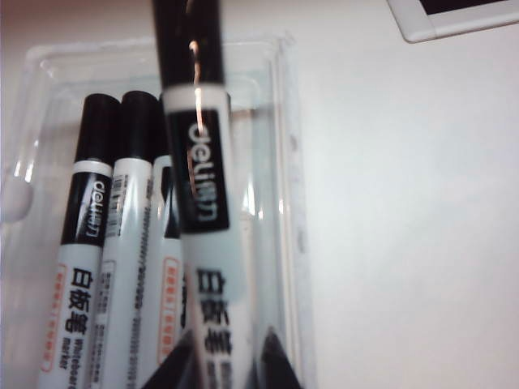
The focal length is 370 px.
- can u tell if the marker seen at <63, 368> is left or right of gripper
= left
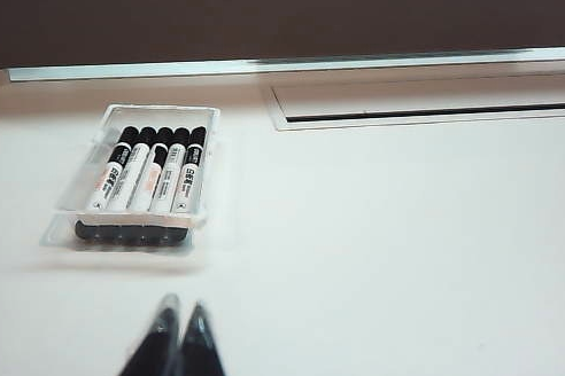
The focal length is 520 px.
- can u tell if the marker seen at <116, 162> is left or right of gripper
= left
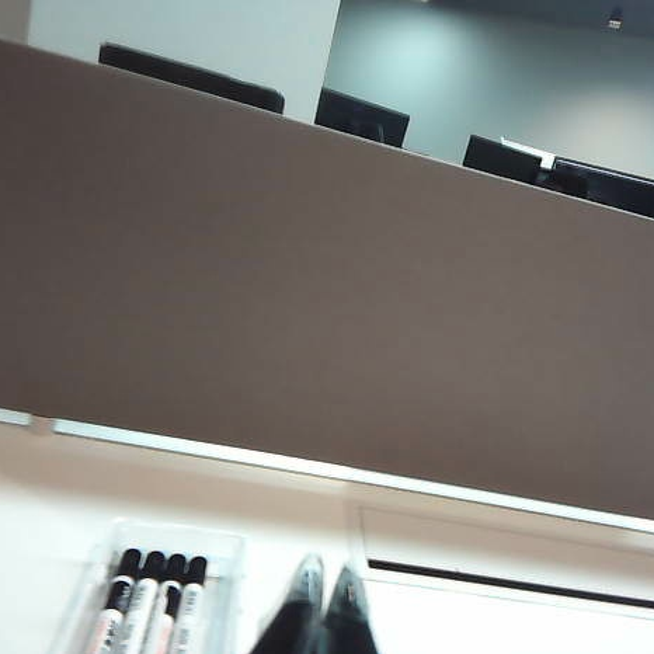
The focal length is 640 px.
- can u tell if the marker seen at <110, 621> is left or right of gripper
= left
